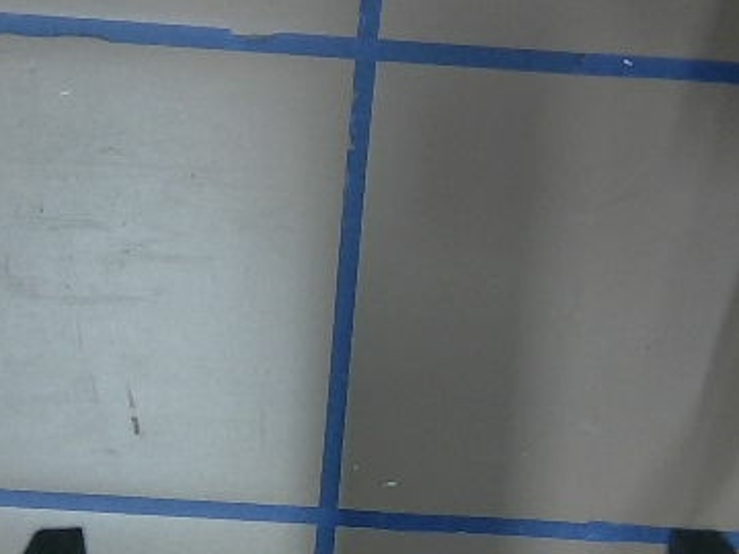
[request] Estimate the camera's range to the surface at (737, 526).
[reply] about 20.1 in
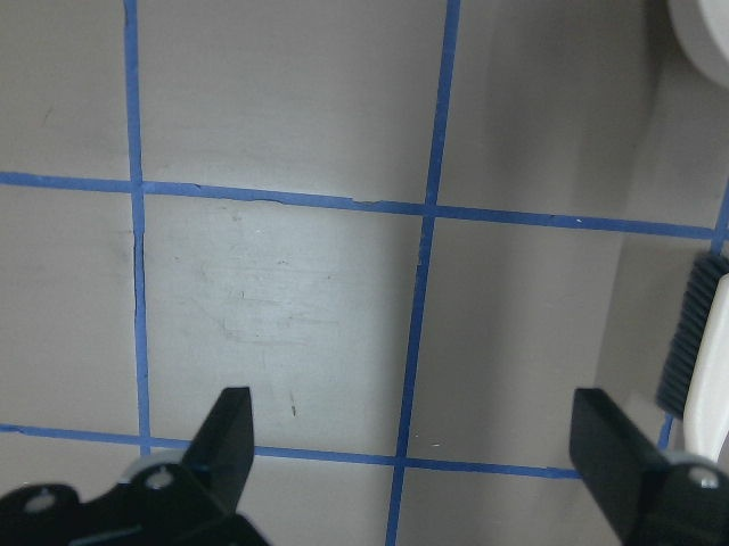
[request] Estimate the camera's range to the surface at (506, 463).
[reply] about 19.5 in
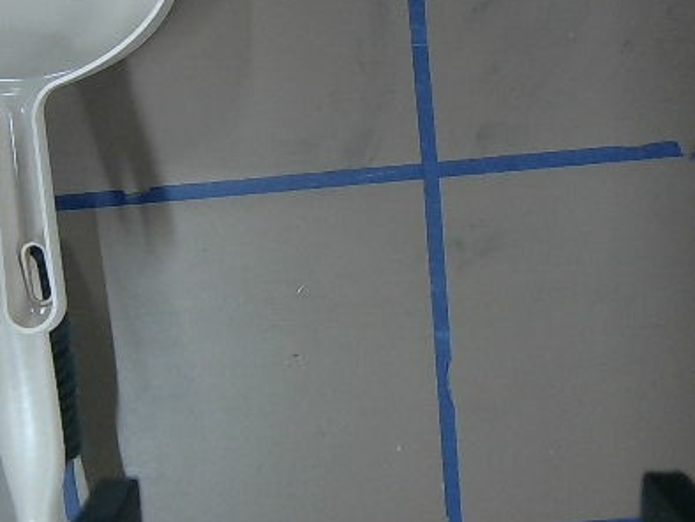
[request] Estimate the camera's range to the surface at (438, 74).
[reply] about 19.3 in
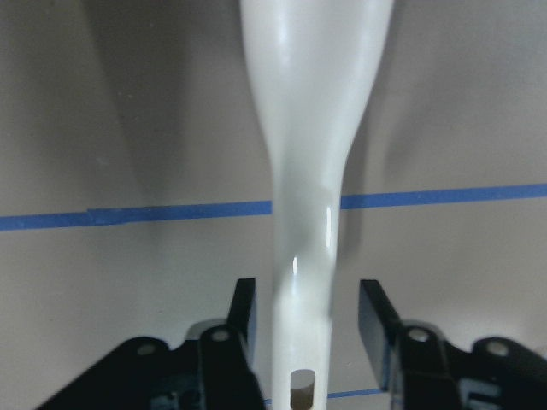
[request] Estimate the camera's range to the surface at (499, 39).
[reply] about 6.4 in
